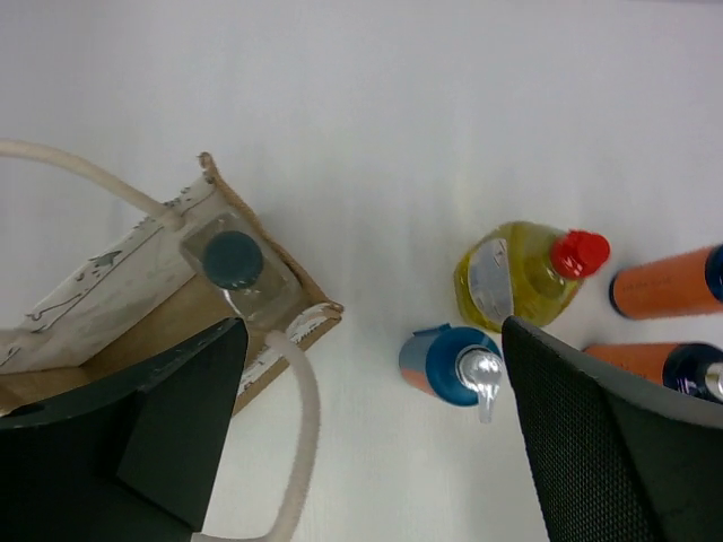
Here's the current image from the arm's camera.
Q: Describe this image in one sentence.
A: A top-down view from a gripper with two black fingers shows several bottles on a white surface, including a yellow one with a red cap and some orange and blue ones, next to an open cardboard box that has a clear container with a dark teal cap and a pale strap in it.
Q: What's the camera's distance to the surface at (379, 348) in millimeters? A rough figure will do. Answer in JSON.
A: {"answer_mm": 438}
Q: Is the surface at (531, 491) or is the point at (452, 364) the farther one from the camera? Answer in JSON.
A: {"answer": "surface at (531, 491)"}
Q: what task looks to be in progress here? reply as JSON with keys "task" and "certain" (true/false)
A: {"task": "packing bottles into an open cardboard box", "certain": false}
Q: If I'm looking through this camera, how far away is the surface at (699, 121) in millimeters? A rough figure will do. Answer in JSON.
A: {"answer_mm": 513}
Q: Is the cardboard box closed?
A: No, it's open.
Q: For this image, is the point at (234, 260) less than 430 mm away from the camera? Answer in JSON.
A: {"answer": true}
